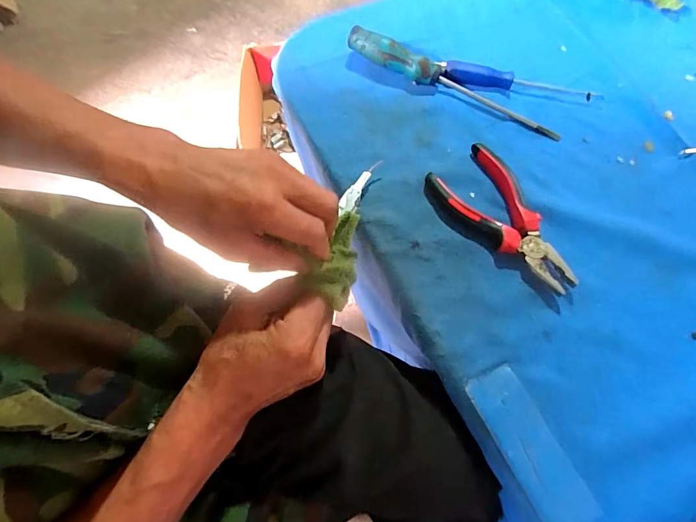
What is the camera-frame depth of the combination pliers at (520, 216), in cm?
36.7
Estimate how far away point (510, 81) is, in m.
0.442
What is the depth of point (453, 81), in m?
0.422
